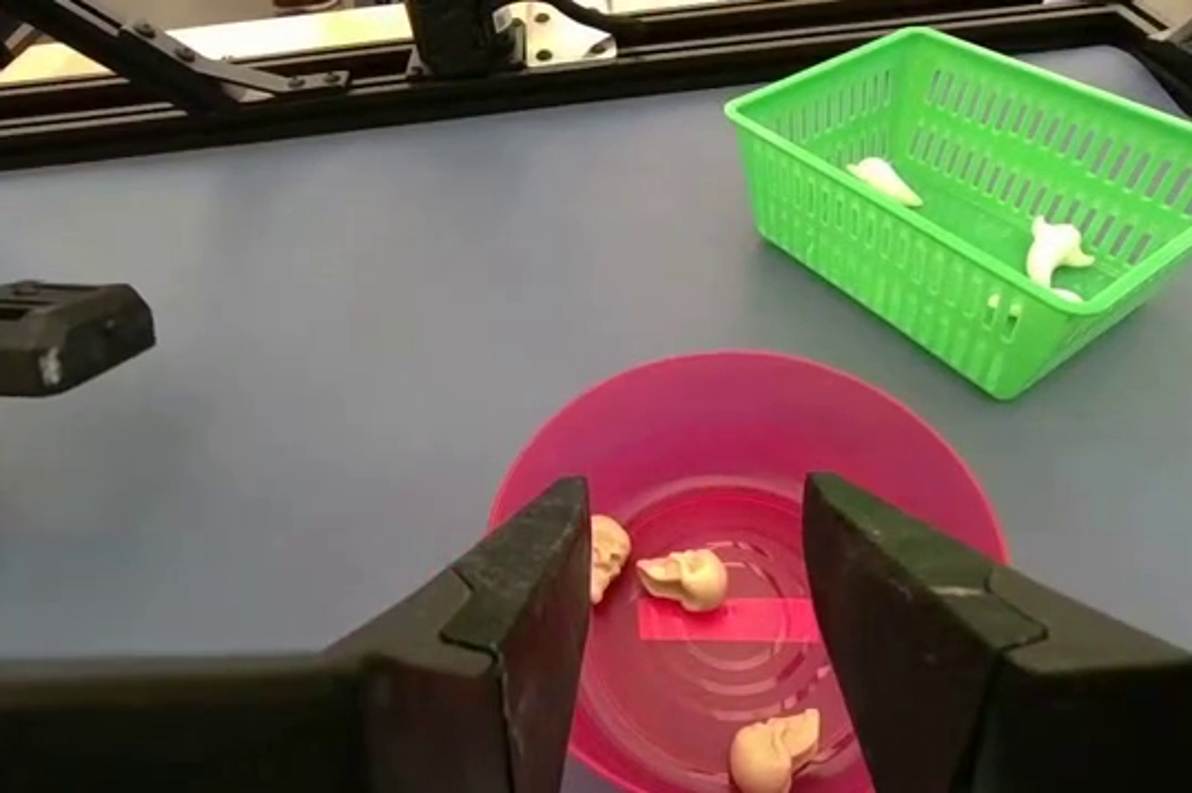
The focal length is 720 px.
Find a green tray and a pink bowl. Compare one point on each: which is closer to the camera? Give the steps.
Green tray: at (1006, 165), depth ≈ 29.5 cm
Pink bowl: at (752, 557), depth ≈ 20.8 cm
Comparison: 20.8 < 29.5
Closer: pink bowl
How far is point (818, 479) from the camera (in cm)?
10.2
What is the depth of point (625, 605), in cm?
20.0
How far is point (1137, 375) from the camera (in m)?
0.246
